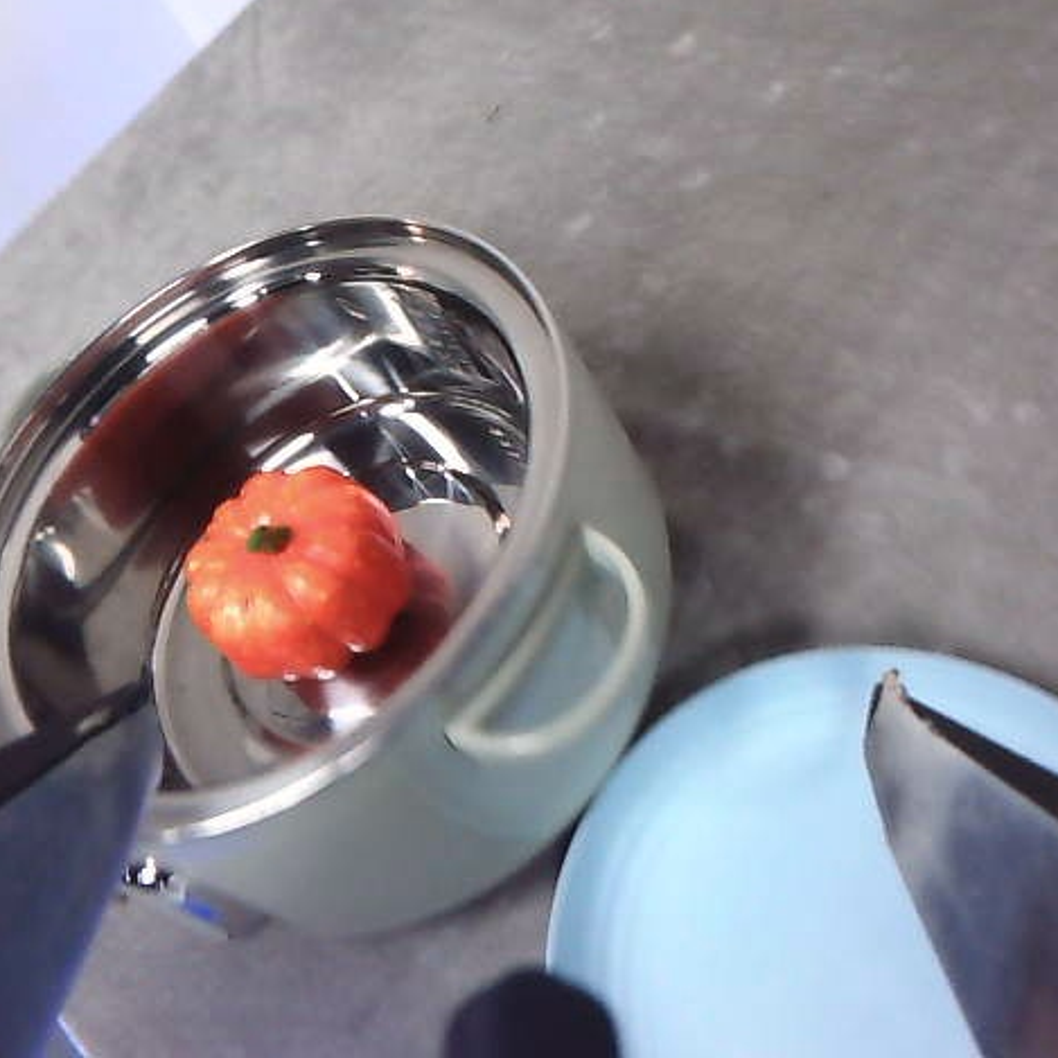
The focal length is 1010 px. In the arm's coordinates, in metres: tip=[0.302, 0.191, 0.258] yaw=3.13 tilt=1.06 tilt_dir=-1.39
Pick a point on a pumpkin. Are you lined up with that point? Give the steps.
Pumpkin: at (296, 574)
Where the gripper would land if it went straight down: (762, 1052)
Offset right in the picture ~ -0.126 m
Offset up in the picture ~ 0.137 m
Picture right, in the arm's axes = (cos(yaw), sin(yaw)) = (cos(3.13), sin(3.13)) = (-1.000, 0.012)
Picture up, in the arm's axes = (-sin(yaw), cos(yaw)) = (-0.012, -1.000)
Move = offset right * picture right + offset up * picture up = -0.126 * (-1.000, 0.012) + 0.137 * (-0.012, -1.000) = (0.124, -0.139) m
Target = tip + move = (0.302, 0.191) + (0.124, -0.139) = (0.426, 0.052) m
Length of the move = sqrt(0.124**2 + (-0.139)**2) = 0.186 m
Lined up (within 0.02 m)? 0.186 >= 0.02, so no
